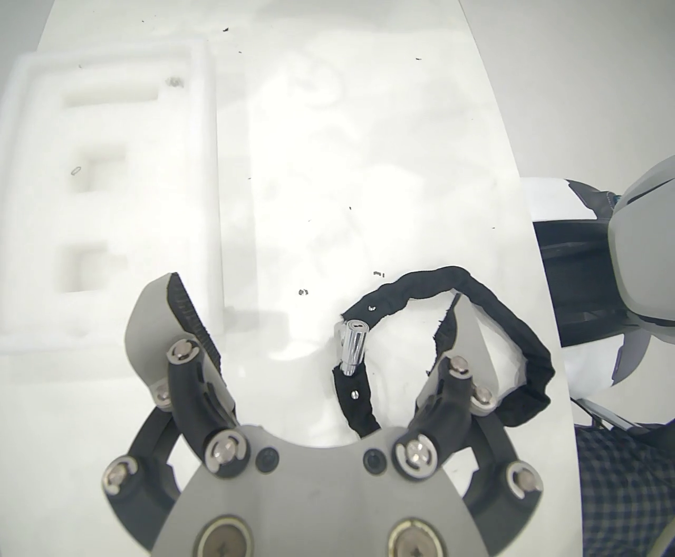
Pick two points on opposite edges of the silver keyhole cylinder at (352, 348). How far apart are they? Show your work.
Real size ≈ 5.0 cm
Edge pixels: (347, 375), (358, 320)
Apparent size = sqrt((358 - 347)^2 + (375 - 320)^2) = 56 px
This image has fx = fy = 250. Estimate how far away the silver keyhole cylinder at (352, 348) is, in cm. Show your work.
Depth = focal length * real size / apparent size = 250 * 5.0 / 56 = 22.3 cm
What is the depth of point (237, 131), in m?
0.272
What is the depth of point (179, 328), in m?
0.089
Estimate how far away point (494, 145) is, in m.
0.315
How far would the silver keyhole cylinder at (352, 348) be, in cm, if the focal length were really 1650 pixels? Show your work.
Depth = focal length * real size / apparent size = 1650 * 5.0 / 56 = 147.3 cm
